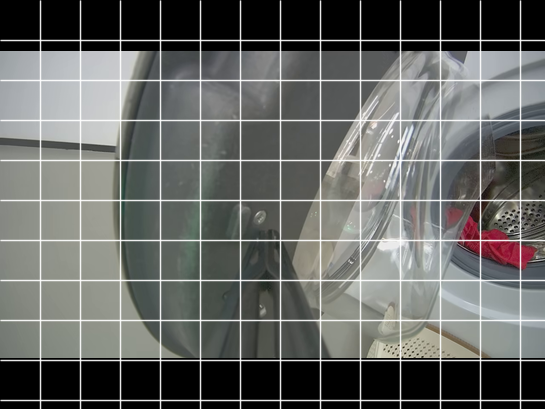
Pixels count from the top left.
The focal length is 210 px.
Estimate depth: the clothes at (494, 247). 16.6 inches
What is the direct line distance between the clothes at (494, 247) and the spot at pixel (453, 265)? 3.9 inches
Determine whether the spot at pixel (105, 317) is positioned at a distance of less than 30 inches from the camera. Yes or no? yes
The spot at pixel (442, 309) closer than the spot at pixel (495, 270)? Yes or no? no
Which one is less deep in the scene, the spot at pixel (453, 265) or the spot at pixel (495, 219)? the spot at pixel (453, 265)
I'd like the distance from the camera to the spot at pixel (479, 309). 16.3 inches
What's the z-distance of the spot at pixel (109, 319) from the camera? 18.7 inches
